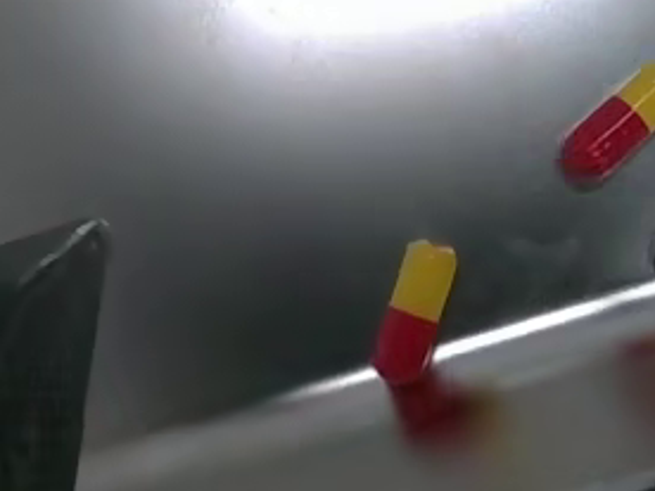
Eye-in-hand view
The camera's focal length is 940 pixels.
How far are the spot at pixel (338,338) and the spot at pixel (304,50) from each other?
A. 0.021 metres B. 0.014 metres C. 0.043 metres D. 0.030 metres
C.
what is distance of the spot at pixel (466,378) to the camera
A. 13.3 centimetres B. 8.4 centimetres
A.
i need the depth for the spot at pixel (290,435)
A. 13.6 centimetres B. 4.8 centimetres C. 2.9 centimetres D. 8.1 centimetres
A.
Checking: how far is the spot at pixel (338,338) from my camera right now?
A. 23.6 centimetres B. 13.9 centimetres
B.
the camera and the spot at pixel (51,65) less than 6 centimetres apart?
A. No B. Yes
A.
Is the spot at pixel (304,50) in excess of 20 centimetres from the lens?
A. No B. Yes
A.
